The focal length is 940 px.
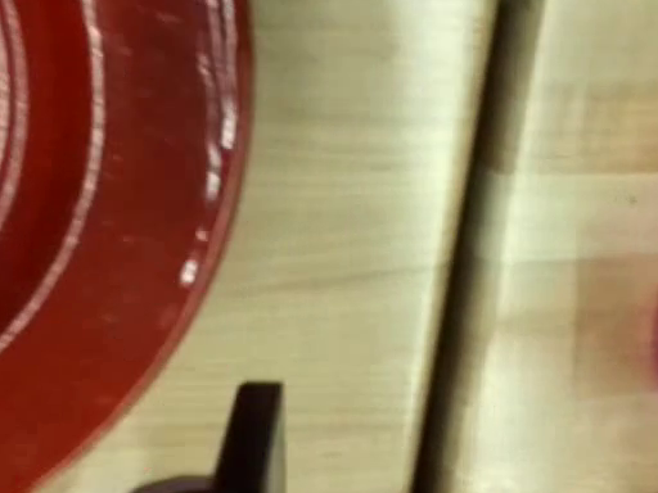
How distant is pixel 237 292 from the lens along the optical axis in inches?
9.92

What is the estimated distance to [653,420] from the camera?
12.01 inches

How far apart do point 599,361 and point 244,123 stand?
14.4 centimetres

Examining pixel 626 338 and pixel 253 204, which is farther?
pixel 626 338

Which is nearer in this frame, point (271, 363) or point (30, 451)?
point (30, 451)

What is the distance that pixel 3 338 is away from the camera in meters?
0.23

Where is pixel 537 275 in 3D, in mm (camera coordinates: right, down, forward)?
(61, 9, 271)

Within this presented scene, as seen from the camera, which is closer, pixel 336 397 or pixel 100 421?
pixel 100 421

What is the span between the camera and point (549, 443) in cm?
30.1

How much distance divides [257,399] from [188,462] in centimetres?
14.0

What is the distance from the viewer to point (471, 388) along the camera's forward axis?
0.938 ft

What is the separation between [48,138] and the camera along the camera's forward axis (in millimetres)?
218

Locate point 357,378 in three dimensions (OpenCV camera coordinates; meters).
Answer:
(0.009, 0.039, 0.273)

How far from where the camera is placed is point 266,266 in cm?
25.0

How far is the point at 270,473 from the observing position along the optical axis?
0.13 meters

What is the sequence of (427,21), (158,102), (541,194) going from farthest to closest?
1. (541,194)
2. (427,21)
3. (158,102)

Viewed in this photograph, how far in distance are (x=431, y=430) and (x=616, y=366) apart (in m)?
0.06

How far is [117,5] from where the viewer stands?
0.658 ft

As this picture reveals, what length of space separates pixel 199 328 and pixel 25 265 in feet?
0.17

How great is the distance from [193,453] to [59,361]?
0.06 m

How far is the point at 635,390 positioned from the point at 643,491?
0.05 metres

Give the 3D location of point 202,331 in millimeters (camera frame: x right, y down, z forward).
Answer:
(-34, 23, 255)

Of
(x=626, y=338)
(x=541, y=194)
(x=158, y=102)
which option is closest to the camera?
(x=158, y=102)
